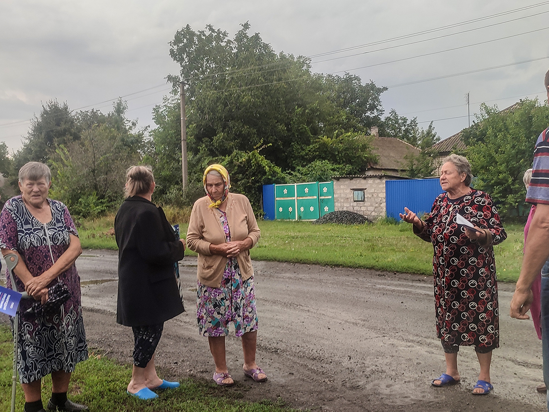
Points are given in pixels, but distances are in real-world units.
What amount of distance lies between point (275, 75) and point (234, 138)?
5211mm

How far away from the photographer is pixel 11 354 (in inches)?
209

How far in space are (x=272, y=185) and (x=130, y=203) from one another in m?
25.0

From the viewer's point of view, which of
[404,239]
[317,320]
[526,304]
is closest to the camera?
[526,304]

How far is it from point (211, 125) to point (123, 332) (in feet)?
85.8

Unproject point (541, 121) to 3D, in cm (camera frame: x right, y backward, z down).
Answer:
(1062, -1911, -337)

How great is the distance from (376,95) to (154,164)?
3482cm

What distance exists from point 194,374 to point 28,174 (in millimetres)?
2423

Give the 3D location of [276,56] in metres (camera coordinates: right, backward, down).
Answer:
(0.13, -33.70, -10.61)

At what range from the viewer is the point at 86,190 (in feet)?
90.5

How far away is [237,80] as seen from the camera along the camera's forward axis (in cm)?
3103

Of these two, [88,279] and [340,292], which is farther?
[88,279]

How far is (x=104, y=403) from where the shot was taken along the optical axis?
12.9 feet

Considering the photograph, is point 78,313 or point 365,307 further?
point 365,307

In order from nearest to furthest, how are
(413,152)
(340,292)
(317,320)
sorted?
(317,320)
(340,292)
(413,152)

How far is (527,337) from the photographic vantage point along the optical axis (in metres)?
5.52

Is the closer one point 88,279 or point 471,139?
point 88,279

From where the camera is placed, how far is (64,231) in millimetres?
3855

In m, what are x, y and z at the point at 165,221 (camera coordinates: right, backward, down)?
(-0.96, -4.14, 0.14)

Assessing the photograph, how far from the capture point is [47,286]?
11.8ft

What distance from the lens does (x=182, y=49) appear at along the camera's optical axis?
1364 inches

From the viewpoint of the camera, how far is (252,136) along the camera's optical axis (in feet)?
101

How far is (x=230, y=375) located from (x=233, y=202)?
169 centimetres
